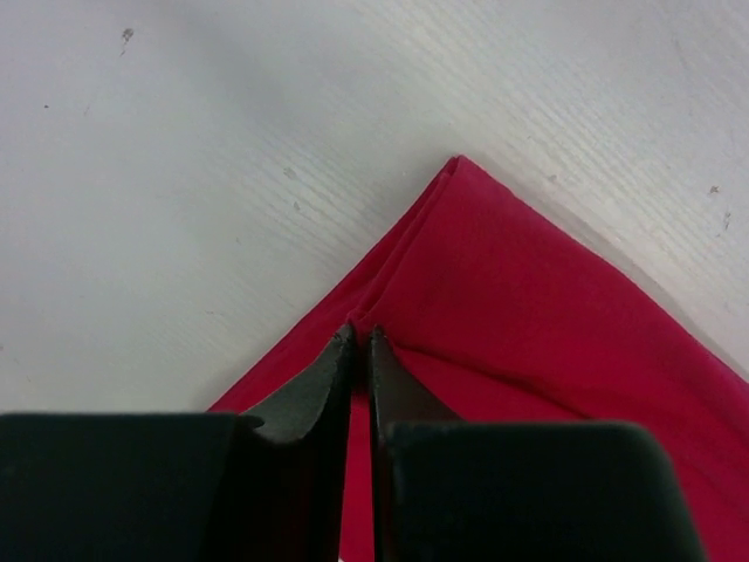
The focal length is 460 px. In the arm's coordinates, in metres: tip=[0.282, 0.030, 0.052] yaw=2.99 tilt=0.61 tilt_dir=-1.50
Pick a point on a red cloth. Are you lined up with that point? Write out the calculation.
Red cloth: at (519, 327)
Spot straight below the gripper: (377, 316)
Offset right in the picture ≈ 0.056 m
Offset up in the picture ≈ 0.002 m
Picture right, in the arm's axes = (cos(yaw), sin(yaw)) = (cos(2.99), sin(2.99)) = (-0.989, 0.151)
Picture up, in the arm's axes = (-sin(yaw), cos(yaw)) = (-0.151, -0.989)
Move = offset right × picture right + offset up × picture up = 0.056 × (-0.989, 0.151) + 0.002 × (-0.151, -0.989) = (-0.056, 0.006) m
Target = tip + move = (0.282, 0.030) + (-0.056, 0.006) = (0.226, 0.036) m
Length of the move = √((-0.056)² + 0.006²) = 0.056 m
Lined up (within 0.02 m)? 0.056 ≥ 0.02, so no
